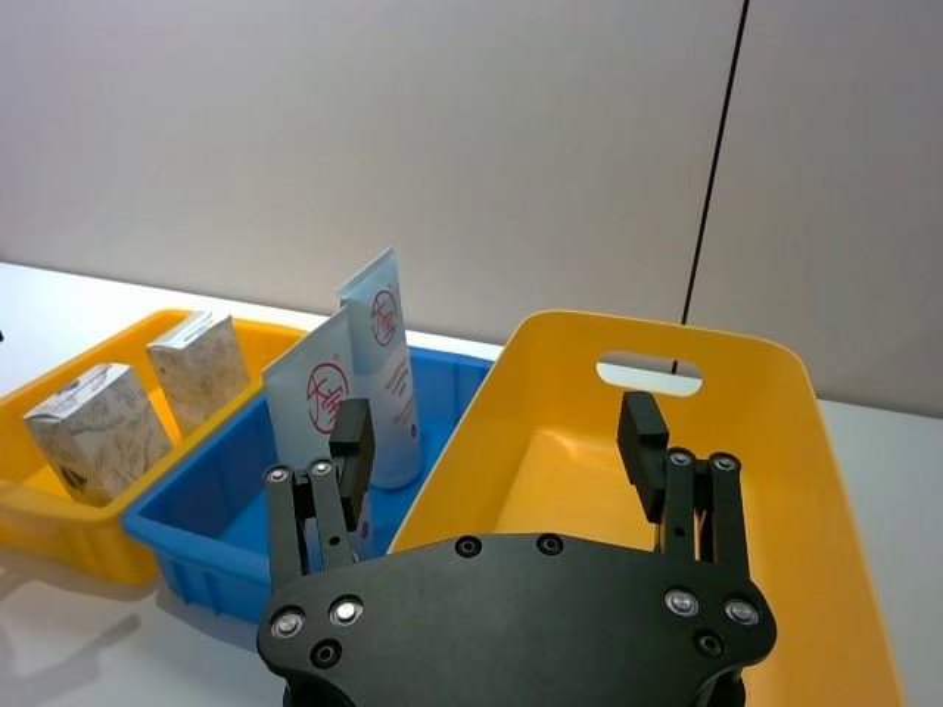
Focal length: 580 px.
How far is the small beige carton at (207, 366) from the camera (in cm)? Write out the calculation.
Physical size ≈ 6.6 cm
Endpoints: (161, 386), (242, 352)
Size in pixels = √((242 − 161)² + (386 − 352)²) = 88 px
Distance from the camera = focal length × physical size ÷ size in pixels = 580 × 6.6 ÷ 88 = 43.5 cm
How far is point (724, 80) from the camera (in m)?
0.429
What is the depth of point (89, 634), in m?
0.343
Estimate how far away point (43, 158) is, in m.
0.700
